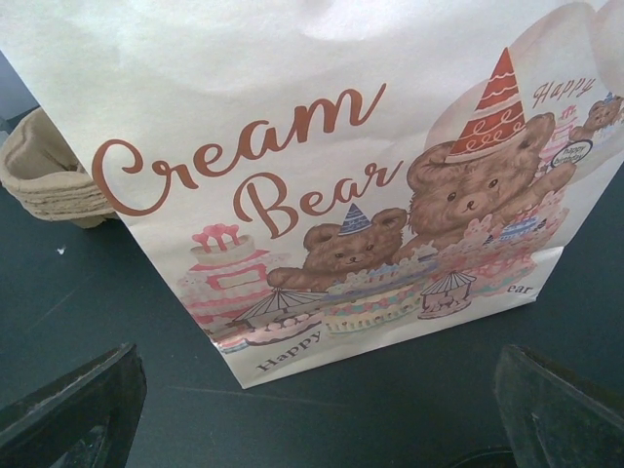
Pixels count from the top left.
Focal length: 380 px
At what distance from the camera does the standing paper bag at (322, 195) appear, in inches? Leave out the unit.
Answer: 5.1
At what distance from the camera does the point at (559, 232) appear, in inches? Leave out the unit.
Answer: 8.0
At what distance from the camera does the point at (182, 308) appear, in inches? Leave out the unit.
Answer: 11.2
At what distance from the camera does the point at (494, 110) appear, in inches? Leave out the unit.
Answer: 4.7
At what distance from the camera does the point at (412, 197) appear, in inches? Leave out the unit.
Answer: 5.6
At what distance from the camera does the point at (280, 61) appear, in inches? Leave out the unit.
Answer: 3.5
